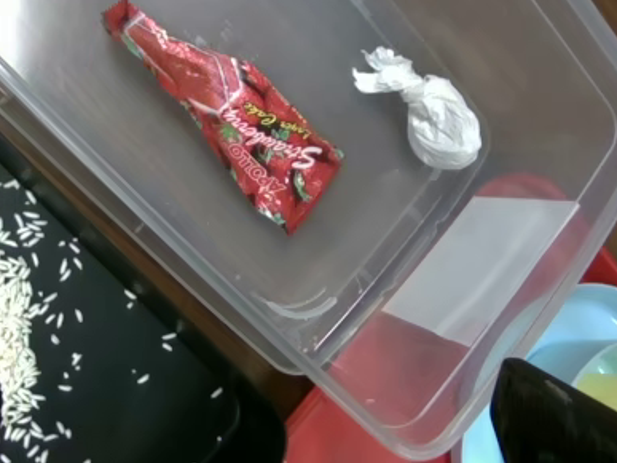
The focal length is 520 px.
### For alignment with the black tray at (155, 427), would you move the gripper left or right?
left

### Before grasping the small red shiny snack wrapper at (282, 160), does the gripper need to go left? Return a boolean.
False

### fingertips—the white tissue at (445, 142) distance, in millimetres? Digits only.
213

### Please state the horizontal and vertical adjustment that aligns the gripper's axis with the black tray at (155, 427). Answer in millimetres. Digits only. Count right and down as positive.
[-43, 134]

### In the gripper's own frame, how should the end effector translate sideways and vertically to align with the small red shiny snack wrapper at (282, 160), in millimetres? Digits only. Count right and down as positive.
[19, 23]

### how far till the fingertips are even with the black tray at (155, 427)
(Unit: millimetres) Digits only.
105

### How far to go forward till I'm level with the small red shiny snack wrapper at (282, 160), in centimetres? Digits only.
17.2

